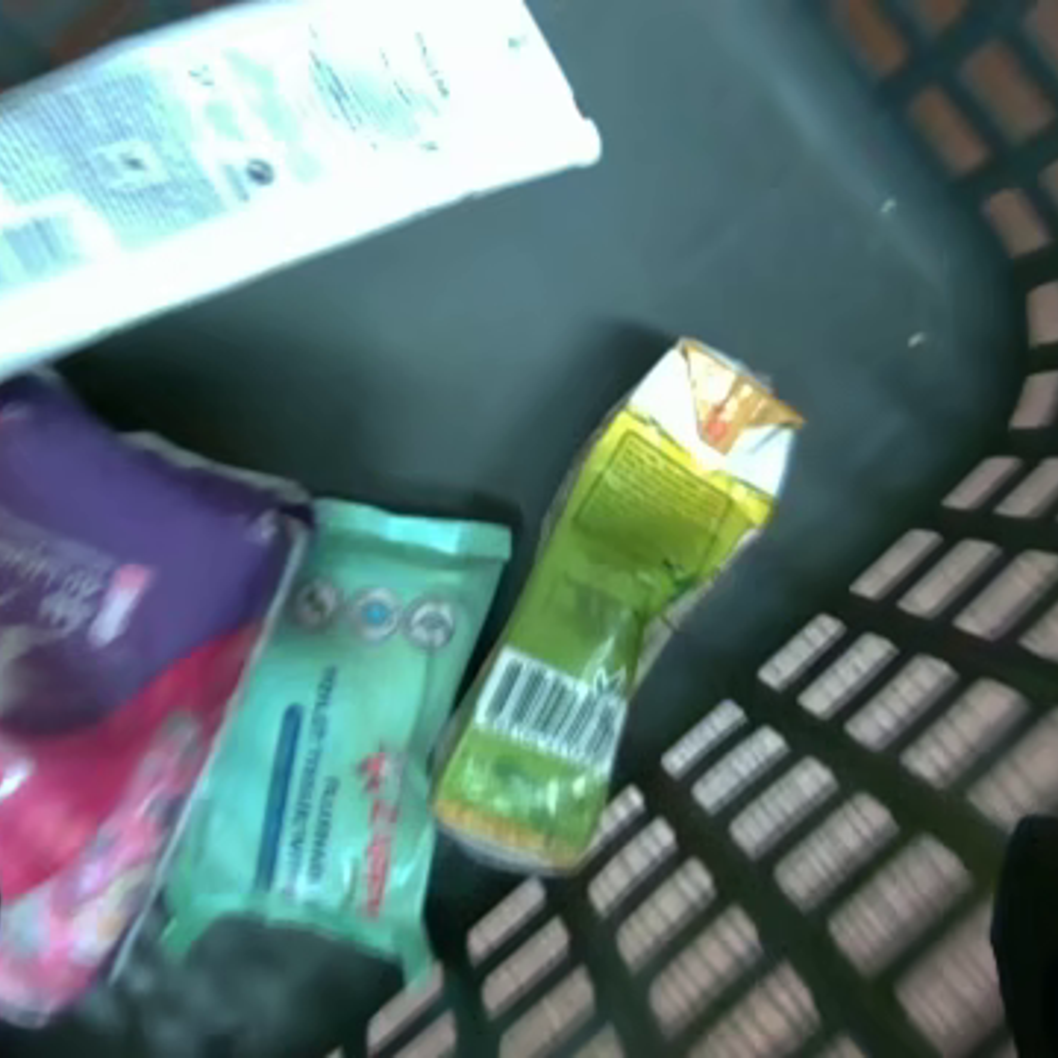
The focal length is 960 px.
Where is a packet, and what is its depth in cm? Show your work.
Pixel: (671, 486)
Opposite edges: (475, 851), (740, 366)
Size in pixels = sqrt((740 - 475)**2 + (851 - 366)**2) = 553 px
True size ~ 13.5 cm
Distance = focal length * true size / size in pixels = 960 * 13.5 / 553 = 23.4 cm
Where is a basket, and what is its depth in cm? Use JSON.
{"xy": [1024, 216], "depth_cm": 26.2}
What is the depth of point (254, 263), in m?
0.229
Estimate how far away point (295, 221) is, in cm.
23.4
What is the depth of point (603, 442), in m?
0.232
